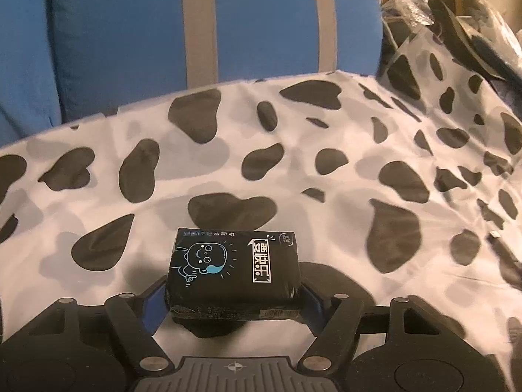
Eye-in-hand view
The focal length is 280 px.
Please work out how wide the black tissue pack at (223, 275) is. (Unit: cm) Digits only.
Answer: 6.7
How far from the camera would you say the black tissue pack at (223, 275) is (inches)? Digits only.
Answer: 5.3
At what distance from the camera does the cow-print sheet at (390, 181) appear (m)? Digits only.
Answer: 0.291
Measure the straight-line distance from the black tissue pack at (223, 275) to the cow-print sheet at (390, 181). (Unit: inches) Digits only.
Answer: 10.1
